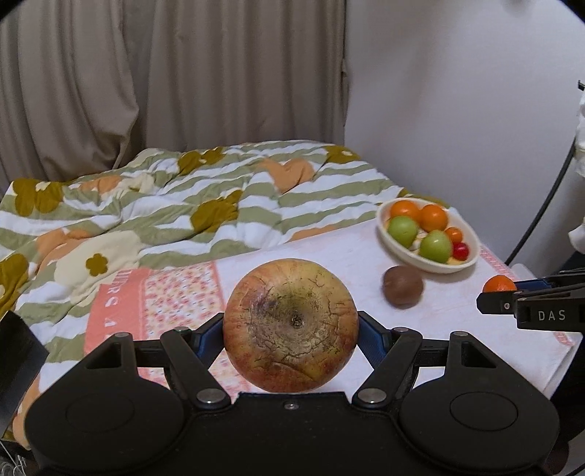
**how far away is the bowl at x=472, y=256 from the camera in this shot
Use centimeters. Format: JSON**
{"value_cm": 39.3}

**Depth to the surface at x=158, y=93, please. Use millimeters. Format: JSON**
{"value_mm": 1012}

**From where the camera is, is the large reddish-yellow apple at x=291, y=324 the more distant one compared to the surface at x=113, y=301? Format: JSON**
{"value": false}

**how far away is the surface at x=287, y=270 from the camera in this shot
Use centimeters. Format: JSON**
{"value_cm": 12.8}

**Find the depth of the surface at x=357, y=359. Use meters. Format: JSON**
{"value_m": 0.284}

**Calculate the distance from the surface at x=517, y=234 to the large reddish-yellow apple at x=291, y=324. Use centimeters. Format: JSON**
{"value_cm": 95.1}

